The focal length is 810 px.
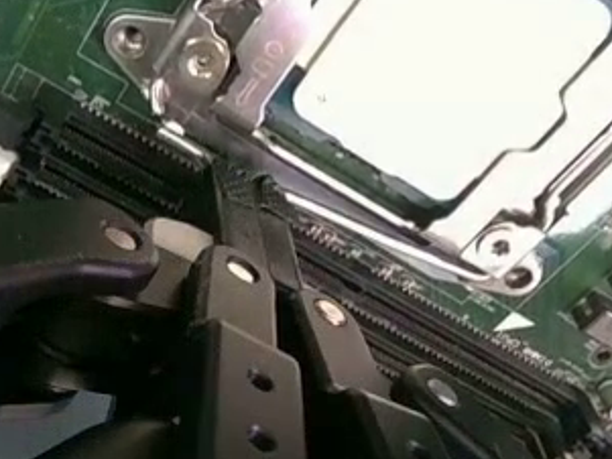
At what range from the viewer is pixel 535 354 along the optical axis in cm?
19.1

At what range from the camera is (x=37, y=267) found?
93mm

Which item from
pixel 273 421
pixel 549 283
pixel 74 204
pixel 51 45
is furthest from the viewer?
pixel 549 283

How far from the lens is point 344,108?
14.6 centimetres

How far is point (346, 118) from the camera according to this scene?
0.15m

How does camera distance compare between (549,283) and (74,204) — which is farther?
(549,283)

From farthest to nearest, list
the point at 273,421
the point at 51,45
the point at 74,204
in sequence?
the point at 51,45 → the point at 74,204 → the point at 273,421

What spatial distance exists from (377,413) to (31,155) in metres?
0.08

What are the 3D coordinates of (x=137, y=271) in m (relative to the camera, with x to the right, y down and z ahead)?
(-0.022, 0.006, 0.106)

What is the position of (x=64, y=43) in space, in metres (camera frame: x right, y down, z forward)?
(-0.044, -0.034, 0.143)

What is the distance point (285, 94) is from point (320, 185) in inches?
0.84

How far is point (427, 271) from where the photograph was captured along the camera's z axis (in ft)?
0.57

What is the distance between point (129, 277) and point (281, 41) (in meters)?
0.06

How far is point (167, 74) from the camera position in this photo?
143 millimetres

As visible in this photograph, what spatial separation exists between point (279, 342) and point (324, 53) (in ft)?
0.17

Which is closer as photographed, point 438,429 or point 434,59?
point 438,429

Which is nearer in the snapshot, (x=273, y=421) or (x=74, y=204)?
(x=273, y=421)

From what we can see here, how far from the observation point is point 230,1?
13.7 centimetres

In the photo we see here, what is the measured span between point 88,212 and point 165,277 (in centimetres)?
1.5

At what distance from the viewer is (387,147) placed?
0.496ft

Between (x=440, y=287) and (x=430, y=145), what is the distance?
0.04 m

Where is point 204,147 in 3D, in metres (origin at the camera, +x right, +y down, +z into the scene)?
(-0.020, -0.016, 0.155)

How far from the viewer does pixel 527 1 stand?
140 millimetres
